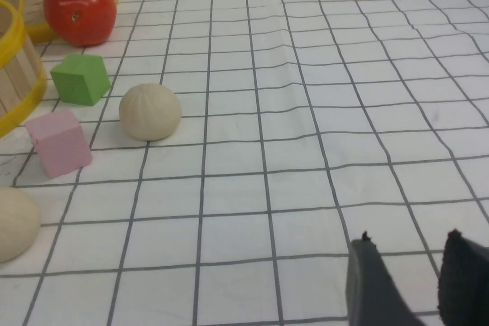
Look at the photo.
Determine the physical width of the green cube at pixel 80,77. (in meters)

Around 0.048 meters.

